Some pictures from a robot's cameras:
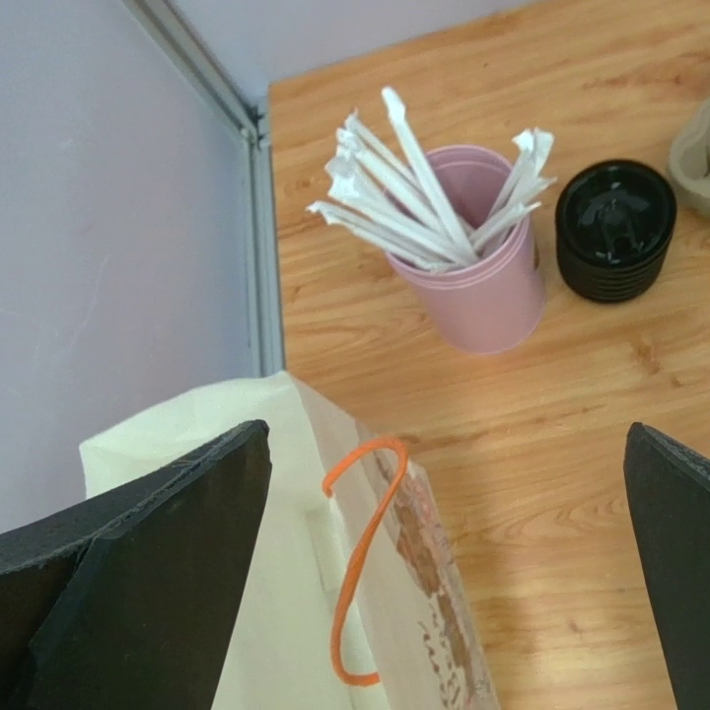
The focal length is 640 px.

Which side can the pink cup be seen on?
right
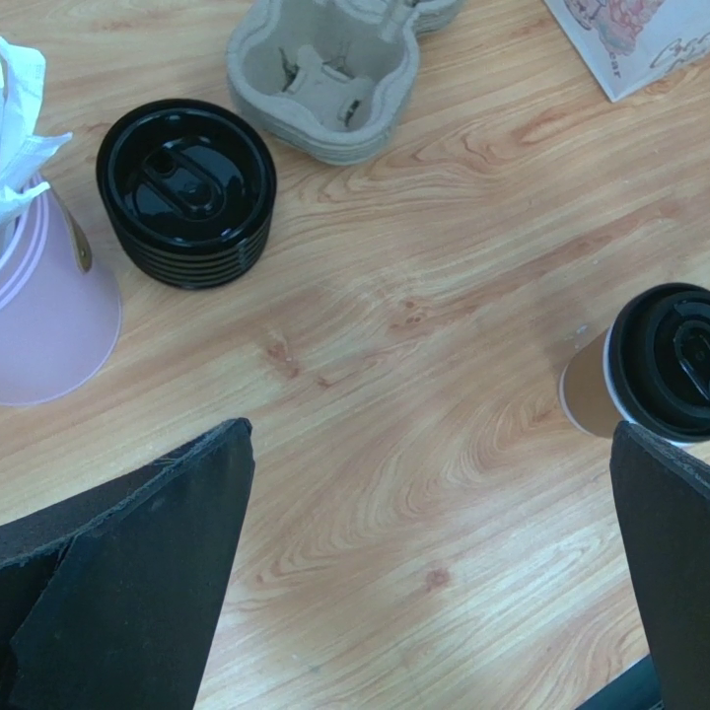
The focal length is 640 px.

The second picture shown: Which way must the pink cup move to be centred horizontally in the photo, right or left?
right
